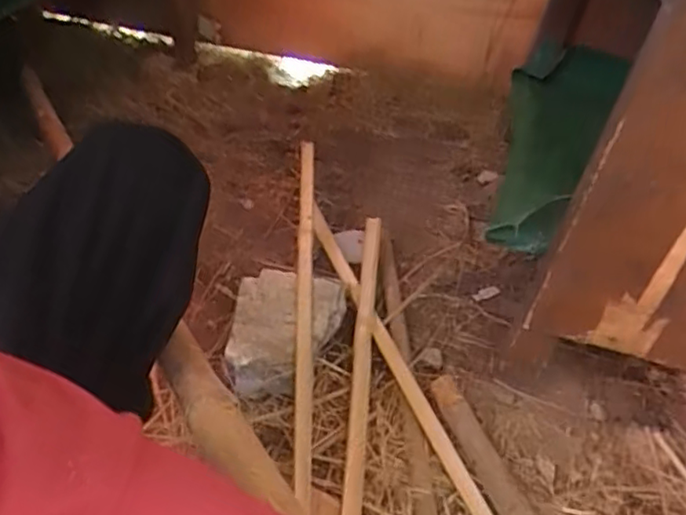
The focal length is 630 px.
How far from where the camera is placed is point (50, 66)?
5.124 feet

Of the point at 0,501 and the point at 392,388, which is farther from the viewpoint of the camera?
the point at 392,388

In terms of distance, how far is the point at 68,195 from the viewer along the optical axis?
1.540ft

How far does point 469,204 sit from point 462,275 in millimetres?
228

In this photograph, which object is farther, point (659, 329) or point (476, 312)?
point (476, 312)

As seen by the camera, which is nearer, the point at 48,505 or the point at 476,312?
the point at 48,505

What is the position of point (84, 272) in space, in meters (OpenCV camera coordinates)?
(-0.193, 0.011, 0.468)

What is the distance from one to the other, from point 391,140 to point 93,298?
1098mm

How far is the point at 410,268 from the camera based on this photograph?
44.09 inches

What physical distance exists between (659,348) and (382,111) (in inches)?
35.37

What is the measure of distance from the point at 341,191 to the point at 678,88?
0.825m

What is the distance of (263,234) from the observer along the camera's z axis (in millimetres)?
1180

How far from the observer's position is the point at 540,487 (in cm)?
79.6

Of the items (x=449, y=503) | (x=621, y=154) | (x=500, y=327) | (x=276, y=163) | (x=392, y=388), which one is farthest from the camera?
(x=276, y=163)

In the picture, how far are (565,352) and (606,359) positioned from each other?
70 millimetres

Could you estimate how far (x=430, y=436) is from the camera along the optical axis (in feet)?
2.778

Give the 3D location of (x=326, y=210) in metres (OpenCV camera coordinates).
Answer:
(-0.033, -0.096, 1.290)

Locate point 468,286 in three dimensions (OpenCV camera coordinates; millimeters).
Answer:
(227, 53, 1136)

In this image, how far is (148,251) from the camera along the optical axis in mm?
478

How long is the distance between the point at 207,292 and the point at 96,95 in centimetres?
70.4

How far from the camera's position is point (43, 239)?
0.462m

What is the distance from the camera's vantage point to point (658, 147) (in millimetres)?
667

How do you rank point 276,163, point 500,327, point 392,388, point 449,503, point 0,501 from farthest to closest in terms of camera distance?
1. point 276,163
2. point 500,327
3. point 392,388
4. point 449,503
5. point 0,501
